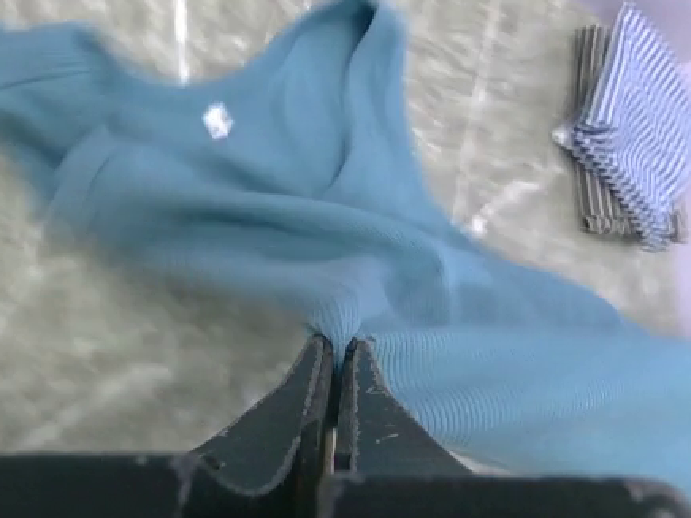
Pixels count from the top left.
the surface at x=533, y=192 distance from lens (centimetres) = 58.2
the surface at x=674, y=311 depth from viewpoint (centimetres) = 74.4
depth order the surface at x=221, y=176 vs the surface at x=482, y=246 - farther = surface at x=482, y=246
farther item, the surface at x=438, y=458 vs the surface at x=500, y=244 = surface at x=500, y=244
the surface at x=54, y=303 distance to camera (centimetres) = 31.8
